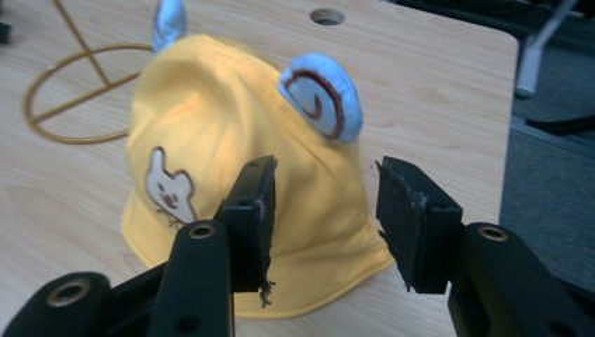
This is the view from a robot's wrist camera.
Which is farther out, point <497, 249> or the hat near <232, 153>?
the hat near <232, 153>
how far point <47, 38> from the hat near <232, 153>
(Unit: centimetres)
around 40.4 cm
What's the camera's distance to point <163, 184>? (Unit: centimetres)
around 16.5 cm
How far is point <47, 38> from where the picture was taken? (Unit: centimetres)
around 38.3 cm
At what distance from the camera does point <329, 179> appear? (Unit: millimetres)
around 163 mm
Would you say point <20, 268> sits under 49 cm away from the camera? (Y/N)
Y
